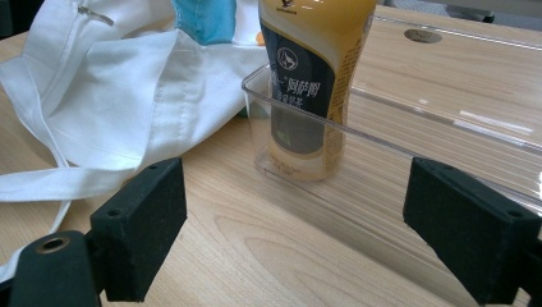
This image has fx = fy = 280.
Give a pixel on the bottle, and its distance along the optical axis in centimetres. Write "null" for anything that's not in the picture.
(307, 83), 16 centimetres
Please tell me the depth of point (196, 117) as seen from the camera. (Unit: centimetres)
22 centimetres
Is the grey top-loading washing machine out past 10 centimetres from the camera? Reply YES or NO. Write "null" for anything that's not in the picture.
null
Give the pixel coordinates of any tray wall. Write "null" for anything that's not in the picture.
(446, 147)
